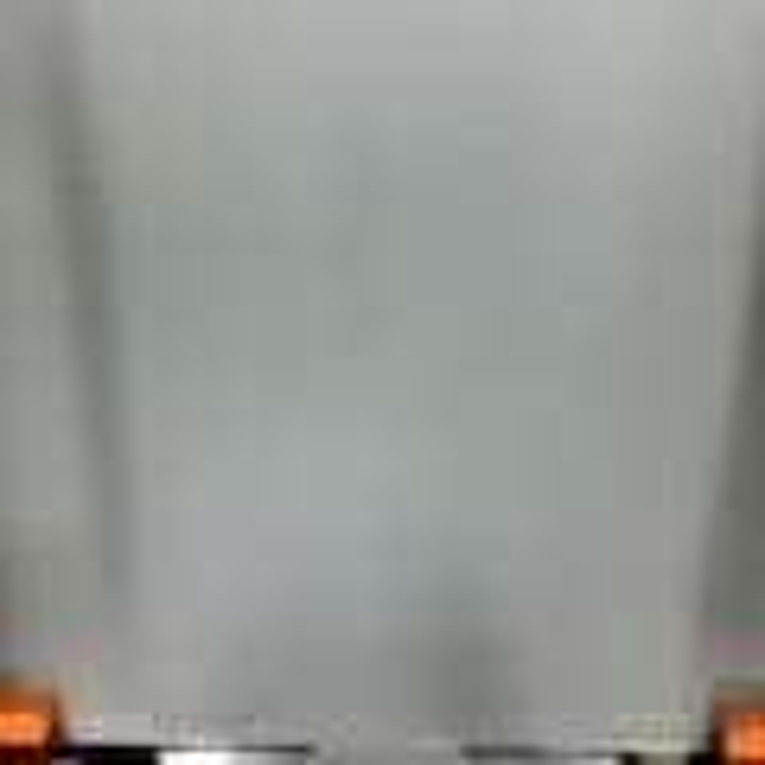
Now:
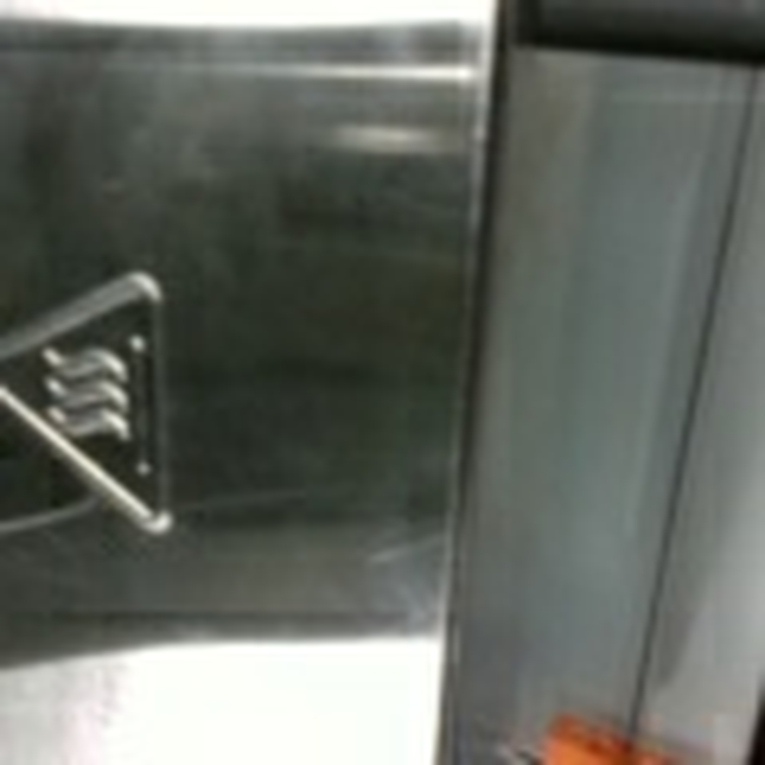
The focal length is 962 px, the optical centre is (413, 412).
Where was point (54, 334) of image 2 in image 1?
out of view
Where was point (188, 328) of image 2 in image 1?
out of view
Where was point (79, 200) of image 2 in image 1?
out of view
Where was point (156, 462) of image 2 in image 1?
out of view
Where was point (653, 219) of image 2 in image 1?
out of view
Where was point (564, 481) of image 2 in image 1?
out of view
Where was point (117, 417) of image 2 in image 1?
out of view
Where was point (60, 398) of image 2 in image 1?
out of view
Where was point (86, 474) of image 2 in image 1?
out of view
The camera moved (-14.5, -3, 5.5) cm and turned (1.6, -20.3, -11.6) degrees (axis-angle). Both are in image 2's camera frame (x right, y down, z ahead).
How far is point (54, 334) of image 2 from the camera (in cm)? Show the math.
Match in image 1: out of view, so can't triangulate
Estimated depth ~ 12.4 cm
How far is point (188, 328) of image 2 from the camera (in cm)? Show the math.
Match in image 1: out of view, so can't triangulate
Estimated depth ~ 11.7 cm
